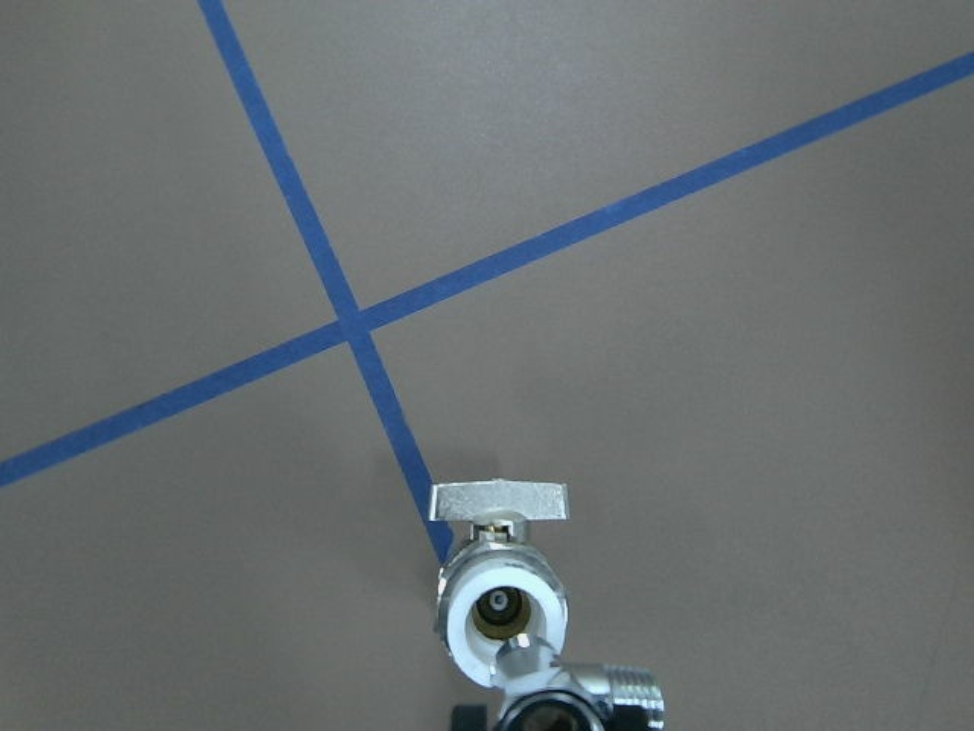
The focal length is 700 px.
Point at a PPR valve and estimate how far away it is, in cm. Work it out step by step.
Location: (498, 590)
Endpoints: (439, 583), (560, 583)
Size in the image = 560 - 439 = 121 px
Real size ≈ 3.9 cm
Distance from the camera = focal length * real size / size in the image = 700 * 3.9 / 121 = 22.6 cm
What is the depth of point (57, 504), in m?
0.291
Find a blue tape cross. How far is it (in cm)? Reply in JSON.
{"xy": [353, 326], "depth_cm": 30.3}
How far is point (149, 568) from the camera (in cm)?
28.8
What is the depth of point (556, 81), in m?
0.322
